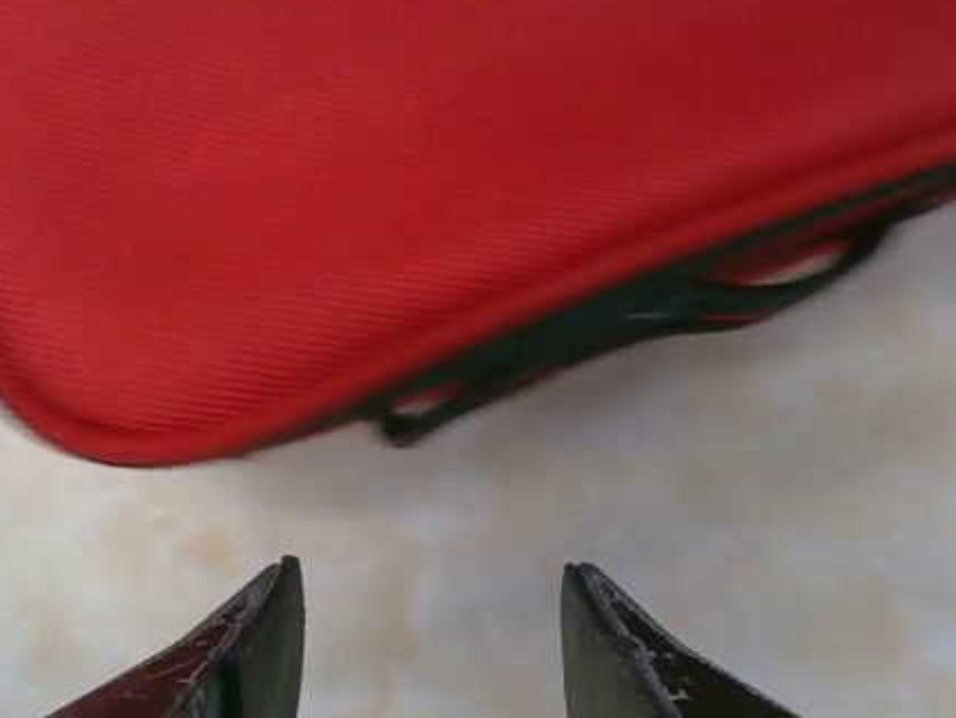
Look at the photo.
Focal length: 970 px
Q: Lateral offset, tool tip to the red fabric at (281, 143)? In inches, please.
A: 0.9 in left.
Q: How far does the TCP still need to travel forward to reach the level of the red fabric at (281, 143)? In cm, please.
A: About 5.5 cm.
